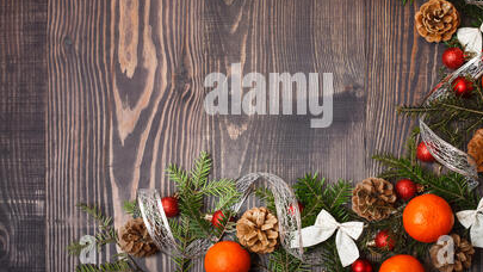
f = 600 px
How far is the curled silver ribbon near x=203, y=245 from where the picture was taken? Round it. Depth: 27 in.
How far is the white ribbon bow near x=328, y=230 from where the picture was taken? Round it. Depth: 27 in.
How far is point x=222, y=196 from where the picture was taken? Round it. Depth: 28 in.
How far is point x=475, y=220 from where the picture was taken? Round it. Depth: 26 in.
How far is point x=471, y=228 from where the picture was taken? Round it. Depth: 27 in.
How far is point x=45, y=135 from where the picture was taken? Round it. Depth: 28 in.
